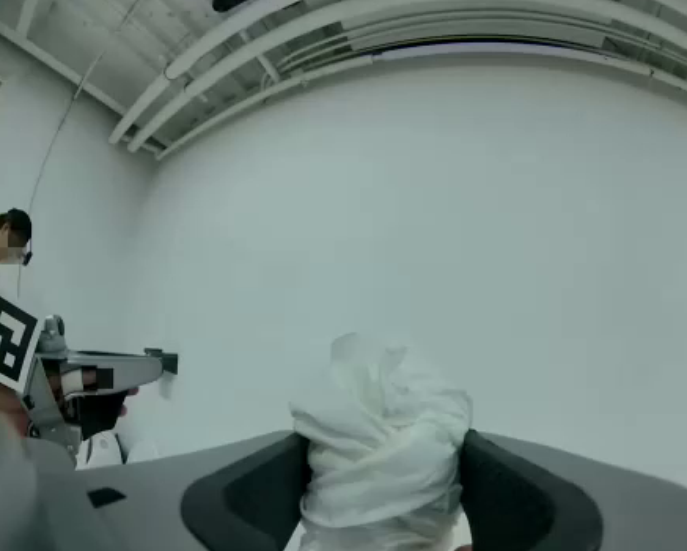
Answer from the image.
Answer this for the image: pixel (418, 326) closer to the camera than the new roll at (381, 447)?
No

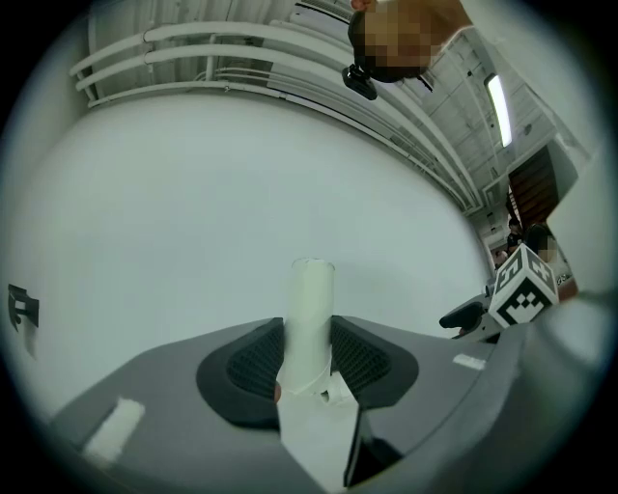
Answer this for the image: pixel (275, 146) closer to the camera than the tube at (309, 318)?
No

